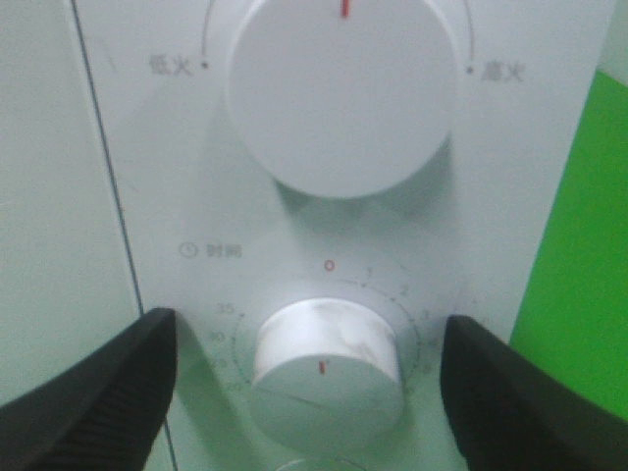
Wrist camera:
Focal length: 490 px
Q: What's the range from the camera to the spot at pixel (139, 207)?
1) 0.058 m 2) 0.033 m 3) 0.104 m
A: 3
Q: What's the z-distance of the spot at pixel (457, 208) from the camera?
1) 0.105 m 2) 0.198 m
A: 1
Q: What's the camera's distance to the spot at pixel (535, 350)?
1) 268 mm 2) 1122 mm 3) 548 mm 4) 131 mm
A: 1
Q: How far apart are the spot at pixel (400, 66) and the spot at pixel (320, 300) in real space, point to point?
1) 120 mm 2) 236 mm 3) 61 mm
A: 3
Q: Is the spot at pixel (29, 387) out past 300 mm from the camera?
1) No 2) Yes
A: 1
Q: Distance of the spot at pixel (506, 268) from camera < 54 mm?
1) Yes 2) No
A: 2
